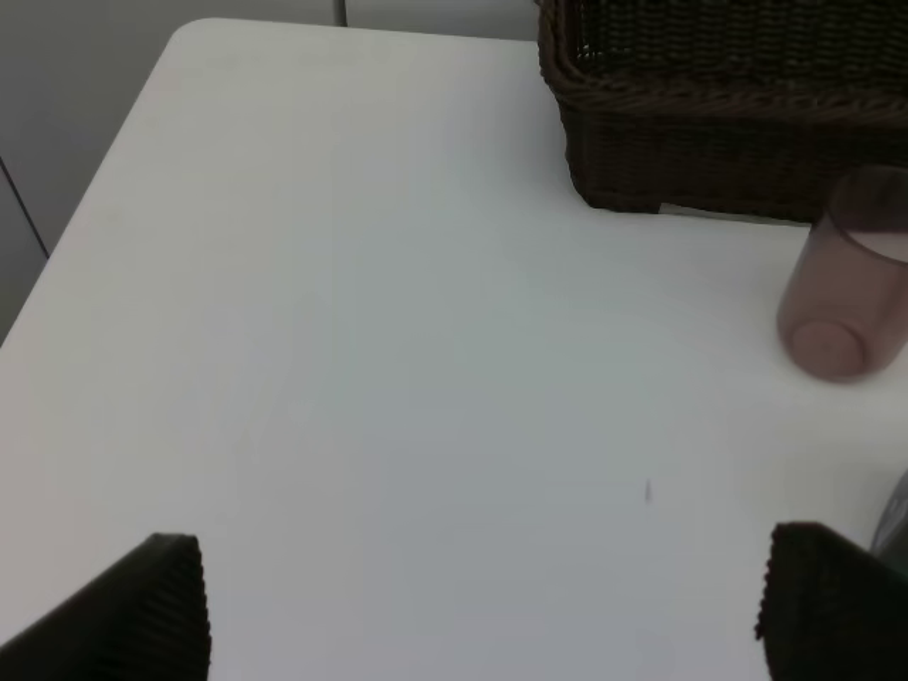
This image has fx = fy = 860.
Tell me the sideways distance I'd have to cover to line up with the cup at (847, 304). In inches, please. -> Right by 7.2 in.
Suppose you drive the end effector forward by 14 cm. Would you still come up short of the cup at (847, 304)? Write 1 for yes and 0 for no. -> 1
